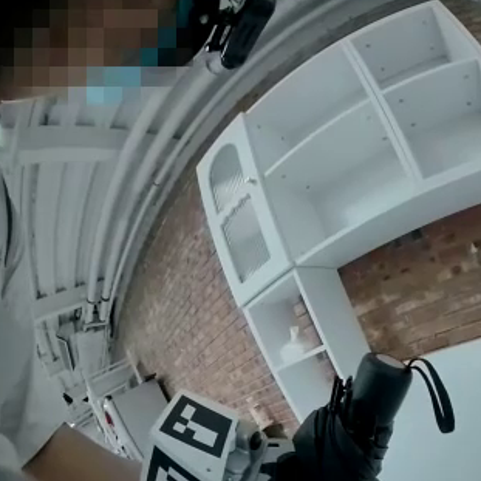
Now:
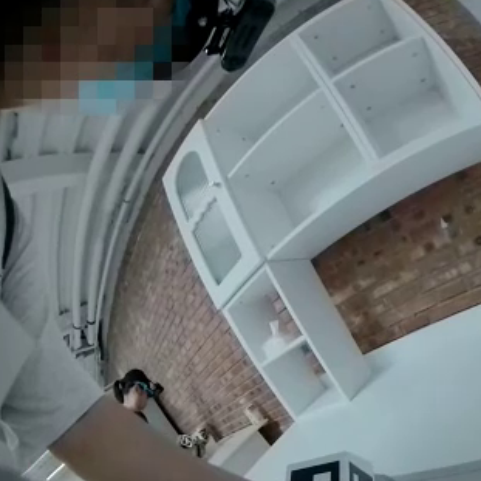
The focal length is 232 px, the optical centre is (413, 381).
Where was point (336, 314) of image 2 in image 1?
[356, 326]
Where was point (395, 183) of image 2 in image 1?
[433, 204]
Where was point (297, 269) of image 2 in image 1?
[324, 277]
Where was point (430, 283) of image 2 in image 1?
[454, 306]
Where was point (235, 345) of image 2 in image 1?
[249, 343]
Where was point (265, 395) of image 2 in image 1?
[273, 396]
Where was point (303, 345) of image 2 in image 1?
[321, 354]
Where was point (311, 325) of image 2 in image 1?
[332, 335]
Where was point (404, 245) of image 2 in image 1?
[432, 265]
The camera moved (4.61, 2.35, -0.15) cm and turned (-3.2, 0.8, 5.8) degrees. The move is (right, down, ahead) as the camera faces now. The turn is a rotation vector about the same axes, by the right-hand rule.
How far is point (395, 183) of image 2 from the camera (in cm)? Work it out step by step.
Same point in image 1: (433, 204)
Lens distortion: too large to triangulate
Depth by eye ≈ 51.7 cm
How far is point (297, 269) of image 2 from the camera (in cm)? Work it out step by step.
Same point in image 1: (324, 277)
Lens distortion: too large to triangulate
Depth by eye ≈ 70.5 cm
